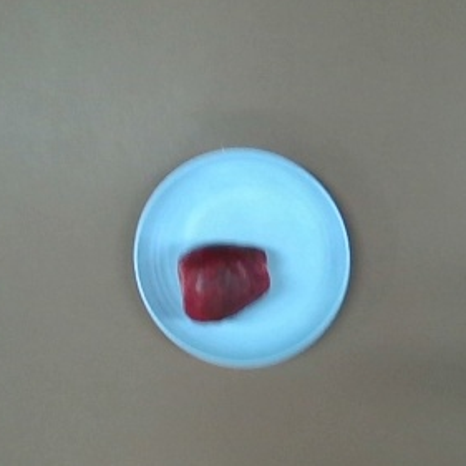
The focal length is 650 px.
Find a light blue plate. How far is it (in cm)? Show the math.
Location: (246, 198)
Edge pixels: (242, 148), (242, 367)
Span in pixels = 367 - 148 = 219 px
Real span ~ 20.1 cm
Distance from the camera = focal length * real span / span in pixels = 650 * 20.1 / 219 = 59.7 cm
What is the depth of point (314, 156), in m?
0.594
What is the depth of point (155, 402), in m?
0.634
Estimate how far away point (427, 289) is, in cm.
60.8
